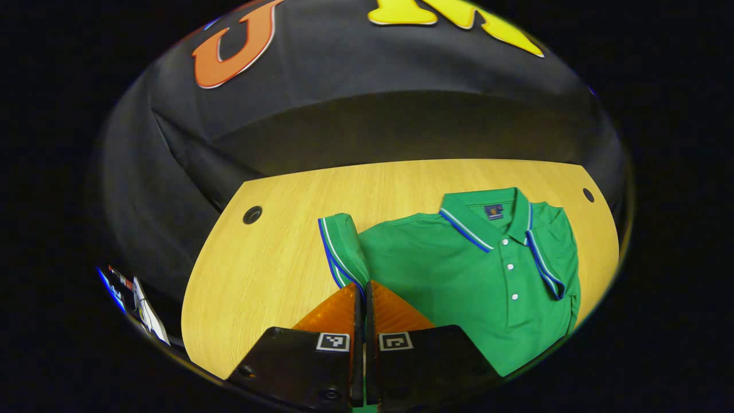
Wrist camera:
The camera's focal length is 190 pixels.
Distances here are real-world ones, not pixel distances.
Report the point-to-point distance between the spot at pixel <257, 214> and the spot at pixel <394, 308>. Tell me briefly.
Answer:
I get 36.4 centimeters.
Verify: the spot at pixel <385, 332> has smaller depth from the camera than the spot at pixel <381, 148>.
Answer:
yes
distance from camera to the spot at pixel <394, 308>? Tell me briefly.
Answer:
I'd estimate 9.6 centimeters.
what is distance between the spot at pixel <269, 86> and the spot at pixel <385, 332>
Tell me briefly.
Answer:
The distance is about 41.5 centimeters.
Is the gap between the camera and the spot at pixel <269, 86> smaller than 60 centimeters?
Answer:
yes
